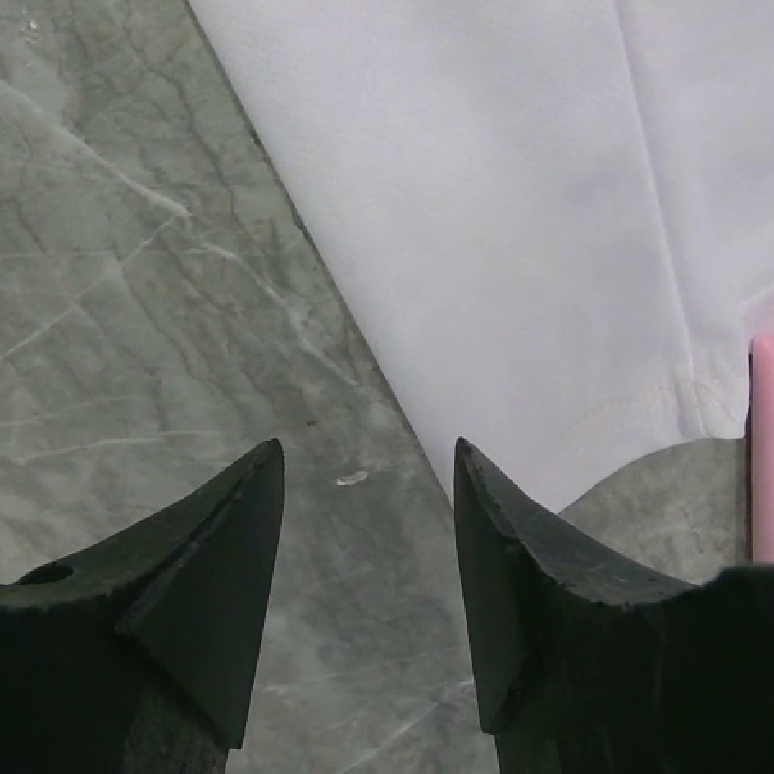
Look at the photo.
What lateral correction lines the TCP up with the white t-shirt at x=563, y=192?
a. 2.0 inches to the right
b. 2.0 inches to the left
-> a
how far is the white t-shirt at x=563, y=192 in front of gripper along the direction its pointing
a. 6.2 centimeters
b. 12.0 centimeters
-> a
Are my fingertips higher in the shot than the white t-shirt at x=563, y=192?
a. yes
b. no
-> b
